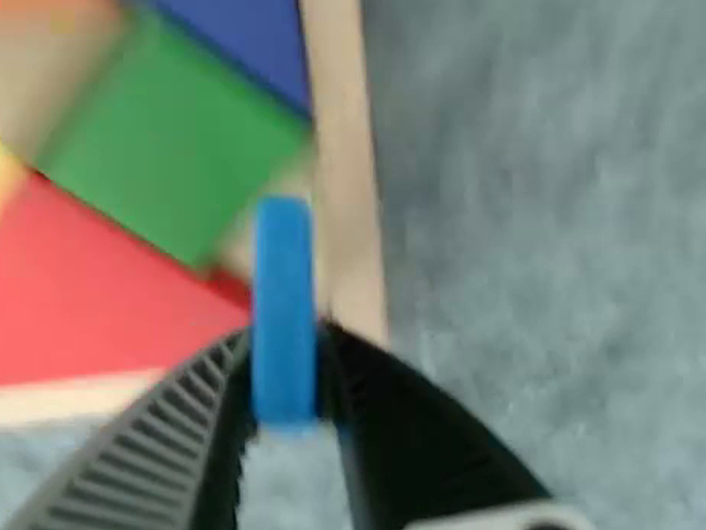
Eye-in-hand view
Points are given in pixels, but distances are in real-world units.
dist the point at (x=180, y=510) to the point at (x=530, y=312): 9.6cm
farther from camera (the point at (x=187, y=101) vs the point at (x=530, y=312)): the point at (x=530, y=312)
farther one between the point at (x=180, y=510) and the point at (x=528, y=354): the point at (x=528, y=354)
